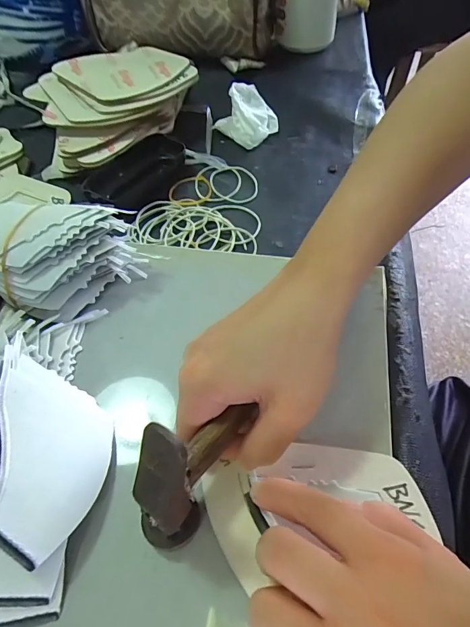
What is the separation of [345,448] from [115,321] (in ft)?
0.60

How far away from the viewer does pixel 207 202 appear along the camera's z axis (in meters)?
0.39

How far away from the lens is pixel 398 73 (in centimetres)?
120.0

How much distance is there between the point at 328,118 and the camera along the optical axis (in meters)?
0.47

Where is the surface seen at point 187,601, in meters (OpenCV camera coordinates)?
(-0.023, 0.142, 0.194)

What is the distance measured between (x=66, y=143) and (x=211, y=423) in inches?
13.83

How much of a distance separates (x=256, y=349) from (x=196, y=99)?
422mm

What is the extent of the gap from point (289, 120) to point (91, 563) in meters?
0.46

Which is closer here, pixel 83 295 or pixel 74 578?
pixel 74 578

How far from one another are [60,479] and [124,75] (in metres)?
0.41

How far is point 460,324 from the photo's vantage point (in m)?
1.14

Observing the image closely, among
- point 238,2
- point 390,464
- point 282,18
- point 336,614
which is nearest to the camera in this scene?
point 336,614

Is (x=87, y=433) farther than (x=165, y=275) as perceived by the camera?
No

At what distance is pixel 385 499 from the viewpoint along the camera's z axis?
213 mm

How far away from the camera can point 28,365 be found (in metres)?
0.23

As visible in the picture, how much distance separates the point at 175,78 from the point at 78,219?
0.25 metres

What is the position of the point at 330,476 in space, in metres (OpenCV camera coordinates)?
(0.054, 0.091, 0.220)

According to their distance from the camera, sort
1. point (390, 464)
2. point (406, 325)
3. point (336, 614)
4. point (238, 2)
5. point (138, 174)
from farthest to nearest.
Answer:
point (238, 2)
point (138, 174)
point (406, 325)
point (390, 464)
point (336, 614)

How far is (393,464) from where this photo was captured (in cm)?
22.2

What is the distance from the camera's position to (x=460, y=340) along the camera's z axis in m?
1.11

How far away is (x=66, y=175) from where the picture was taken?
0.42 meters

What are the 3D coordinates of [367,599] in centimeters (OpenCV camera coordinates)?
(4.9, 10.6, 14.6)

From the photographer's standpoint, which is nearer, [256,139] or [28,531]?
[28,531]
